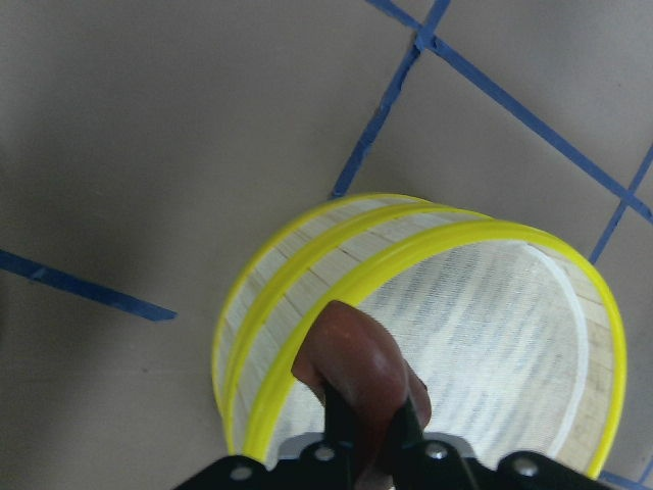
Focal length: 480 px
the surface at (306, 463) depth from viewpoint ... 0.108m.
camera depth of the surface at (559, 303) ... 0.289m.
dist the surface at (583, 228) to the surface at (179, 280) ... 0.331m.
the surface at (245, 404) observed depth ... 0.221m.
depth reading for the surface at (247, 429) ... 0.208m.
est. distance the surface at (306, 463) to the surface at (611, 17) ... 0.402m.
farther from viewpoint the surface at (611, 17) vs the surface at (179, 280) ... The surface at (611, 17).
